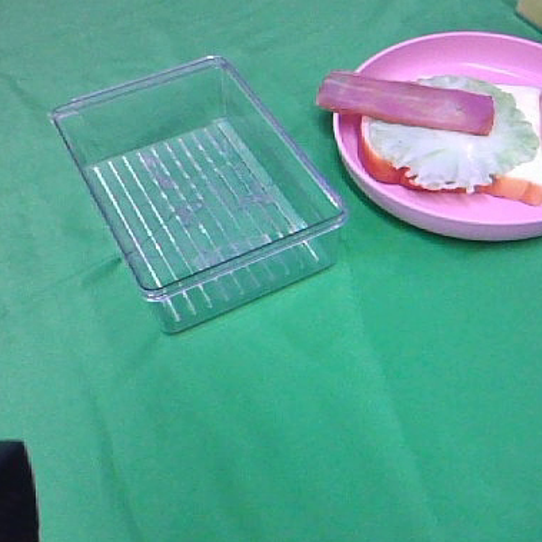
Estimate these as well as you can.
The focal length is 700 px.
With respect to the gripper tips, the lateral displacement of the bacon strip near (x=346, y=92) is 3.7 centimetres right.
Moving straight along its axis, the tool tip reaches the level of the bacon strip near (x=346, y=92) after 43.2 centimetres.
